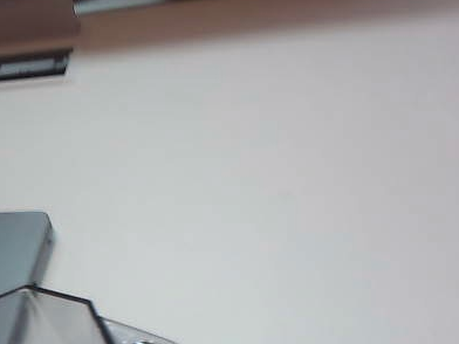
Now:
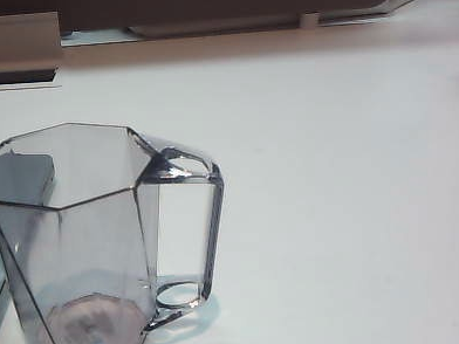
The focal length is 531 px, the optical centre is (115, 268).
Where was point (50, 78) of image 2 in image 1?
[62, 71]
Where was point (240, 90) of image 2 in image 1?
[275, 88]
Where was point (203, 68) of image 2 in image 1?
[235, 48]
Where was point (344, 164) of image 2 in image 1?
[386, 219]
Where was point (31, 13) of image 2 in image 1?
out of view
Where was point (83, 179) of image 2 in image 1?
[53, 334]
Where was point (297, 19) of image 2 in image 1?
out of view
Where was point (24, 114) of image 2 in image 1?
[31, 127]
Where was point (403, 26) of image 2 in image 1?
out of view
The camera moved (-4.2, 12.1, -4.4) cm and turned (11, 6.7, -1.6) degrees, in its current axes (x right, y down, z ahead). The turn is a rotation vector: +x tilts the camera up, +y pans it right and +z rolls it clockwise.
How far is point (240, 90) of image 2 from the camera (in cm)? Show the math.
Same point in image 1: (275, 88)
Lens distortion: small
Without the rotation = (275, 88) rotated by (-11, -6.7, 1.6) degrees = (207, 203)
Disparity in y = 203 - 90 = 113 px
Pixels from centre = 203 - 268 = -65 px
Depth = (focal length * move down - pixels from centre * move ahead) / disparity = (531 * 12.1 - (-65) * (-4.4)) / 113 = (6425.1 - 286) / 113 = 6139.1 / 113 = 54.3 cm
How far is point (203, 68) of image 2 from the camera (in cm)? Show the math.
Same point in image 1: (235, 48)
Lens distortion: small
Without the rotation = (235, 48) rotated by (-11, -6.7, 1.6) degrees = (170, 165)
Disparity in y = 165 - 68 = 97 px
Pixels from centre = 165 - 268 = -103 px
Depth = (focal length * move down - pixels from centre * move ahead) / disparity = (531 * 12.1 - (-103) * (-4.4)) / 97 = (6425.1 - 453.2) / 97 = 5971.9 / 97 = 61.6 cm
